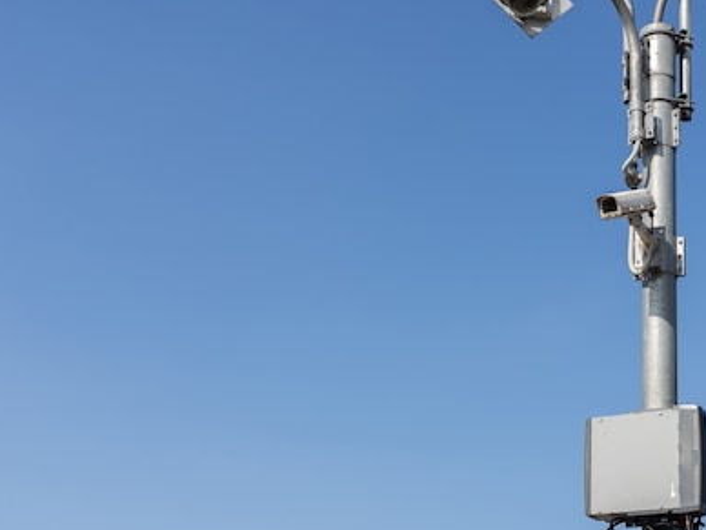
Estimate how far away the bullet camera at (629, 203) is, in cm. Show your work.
Edge pixels: (597, 207), (654, 199)
Real size ≈ 36.1 cm
Size in pixels = sqrt((654 - 597)^2 + (207 - 199)^2) = 58 px
Focal length ≈ 1470 px
Depth = focal length * real size / size in pixels = 1470 * 36.1 / 58 = 914.9 cm
